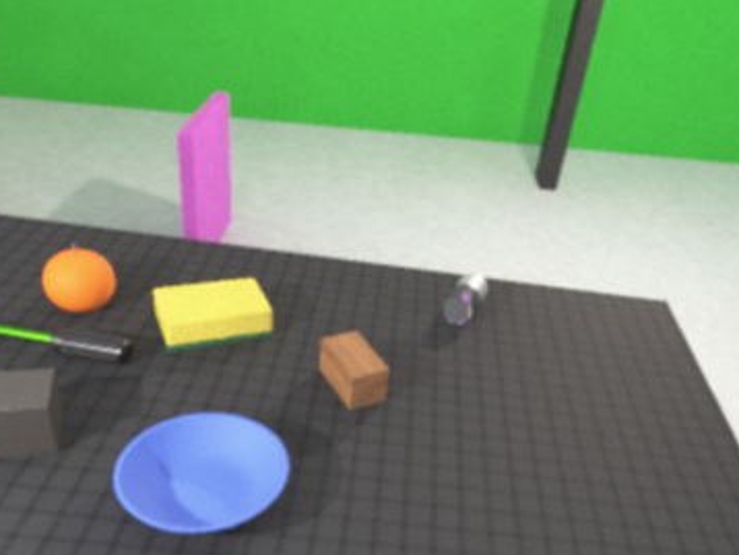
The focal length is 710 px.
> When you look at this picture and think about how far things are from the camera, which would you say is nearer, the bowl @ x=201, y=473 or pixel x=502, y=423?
the bowl @ x=201, y=473
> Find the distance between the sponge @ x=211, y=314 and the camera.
67.8 cm
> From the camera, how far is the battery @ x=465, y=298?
75.1 cm
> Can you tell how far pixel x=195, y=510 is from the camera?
50.6 cm
